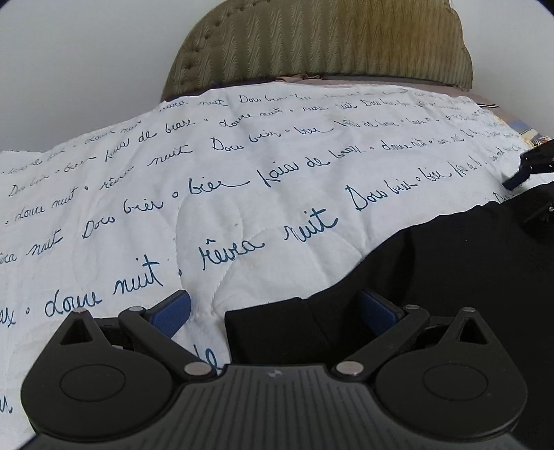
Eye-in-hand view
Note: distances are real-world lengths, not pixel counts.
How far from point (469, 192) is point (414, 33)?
1222 mm
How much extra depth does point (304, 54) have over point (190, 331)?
602 mm
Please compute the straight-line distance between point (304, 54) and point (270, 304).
869 mm
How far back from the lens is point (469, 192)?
205 mm
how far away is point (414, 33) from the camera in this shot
848 mm
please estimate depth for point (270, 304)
123 mm
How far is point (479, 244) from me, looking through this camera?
153 mm
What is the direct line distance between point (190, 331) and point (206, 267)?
41 mm
